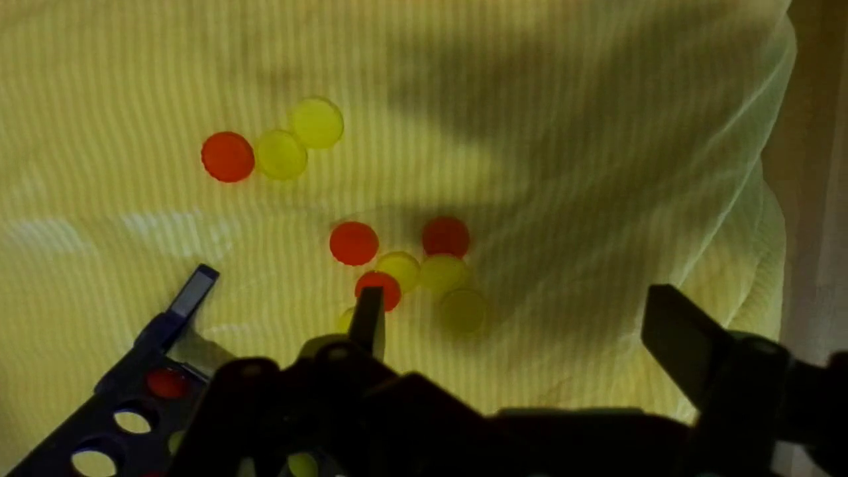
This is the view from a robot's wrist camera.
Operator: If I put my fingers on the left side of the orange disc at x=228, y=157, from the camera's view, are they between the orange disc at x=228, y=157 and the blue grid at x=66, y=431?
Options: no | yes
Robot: yes
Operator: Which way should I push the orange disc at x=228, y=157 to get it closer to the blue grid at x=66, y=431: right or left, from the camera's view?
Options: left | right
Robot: left
